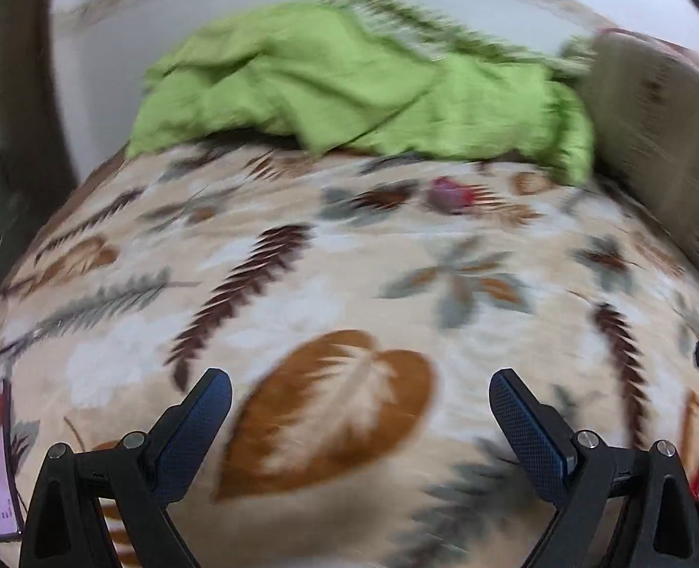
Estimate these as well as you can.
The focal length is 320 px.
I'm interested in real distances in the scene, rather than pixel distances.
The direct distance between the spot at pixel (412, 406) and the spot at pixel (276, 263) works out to 7.7 inches.
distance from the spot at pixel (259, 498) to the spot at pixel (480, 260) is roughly 12.5 inches
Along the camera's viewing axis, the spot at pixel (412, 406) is 8.1 inches out.
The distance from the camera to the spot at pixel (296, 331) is 10.1 inches.
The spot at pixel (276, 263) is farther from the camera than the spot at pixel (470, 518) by 7.0 inches.
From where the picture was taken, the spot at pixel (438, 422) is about 7.7 inches away.
